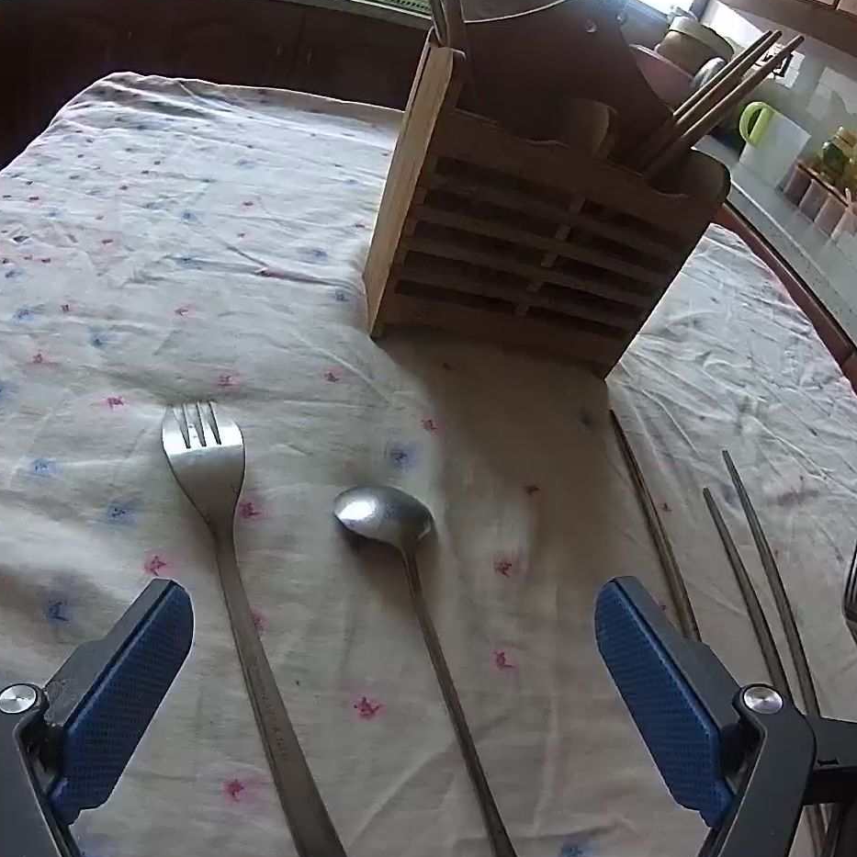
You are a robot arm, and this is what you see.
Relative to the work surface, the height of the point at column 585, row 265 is 2.4 inches.
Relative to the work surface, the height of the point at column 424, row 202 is 2.8 inches.
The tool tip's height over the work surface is 2.0 inches.
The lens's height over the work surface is 6.5 inches.
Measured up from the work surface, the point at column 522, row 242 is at 2.6 inches.
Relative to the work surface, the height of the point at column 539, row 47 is 5.7 inches.
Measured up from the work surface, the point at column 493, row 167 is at 3.7 inches.
